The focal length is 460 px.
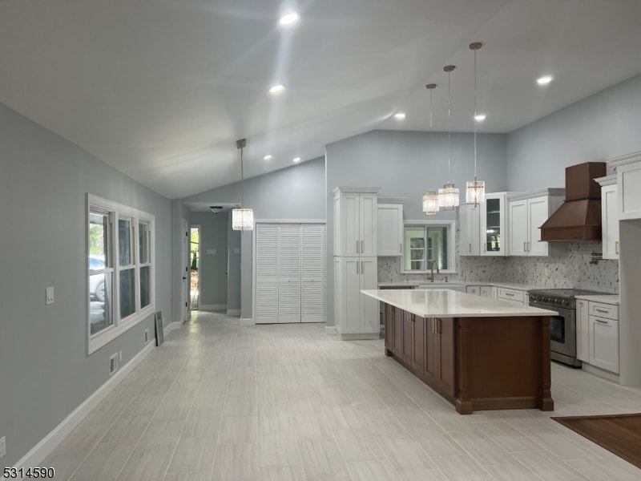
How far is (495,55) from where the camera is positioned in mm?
4793

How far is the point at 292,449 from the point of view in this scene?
3.35 metres

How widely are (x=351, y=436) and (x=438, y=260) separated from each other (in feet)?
16.6

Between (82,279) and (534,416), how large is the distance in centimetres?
410

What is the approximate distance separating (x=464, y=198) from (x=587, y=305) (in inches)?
126

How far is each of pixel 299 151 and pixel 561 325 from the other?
183 inches

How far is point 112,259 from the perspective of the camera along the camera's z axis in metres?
4.95

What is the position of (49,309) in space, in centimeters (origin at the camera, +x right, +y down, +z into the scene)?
(-196, 50, 330)

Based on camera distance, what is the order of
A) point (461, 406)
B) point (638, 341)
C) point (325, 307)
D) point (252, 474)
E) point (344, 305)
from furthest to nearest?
point (325, 307) > point (344, 305) > point (638, 341) > point (461, 406) > point (252, 474)

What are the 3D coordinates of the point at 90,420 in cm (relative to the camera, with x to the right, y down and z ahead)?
(-196, 153, 390)

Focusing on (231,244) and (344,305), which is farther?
(231,244)

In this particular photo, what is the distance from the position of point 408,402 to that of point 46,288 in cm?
323

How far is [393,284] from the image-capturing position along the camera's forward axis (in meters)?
7.55

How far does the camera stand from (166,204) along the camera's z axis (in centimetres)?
802

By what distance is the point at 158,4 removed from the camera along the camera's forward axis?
213cm

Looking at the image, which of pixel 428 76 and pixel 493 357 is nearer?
pixel 493 357

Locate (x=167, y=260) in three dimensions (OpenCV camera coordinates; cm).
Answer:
(-270, 35, 810)

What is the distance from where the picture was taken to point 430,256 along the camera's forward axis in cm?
816

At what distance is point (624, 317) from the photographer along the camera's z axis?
15.9 feet

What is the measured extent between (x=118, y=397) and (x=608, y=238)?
5.51 metres

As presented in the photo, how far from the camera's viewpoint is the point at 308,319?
29.6 ft

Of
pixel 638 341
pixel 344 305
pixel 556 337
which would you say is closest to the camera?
pixel 638 341

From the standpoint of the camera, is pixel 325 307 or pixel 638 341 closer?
pixel 638 341
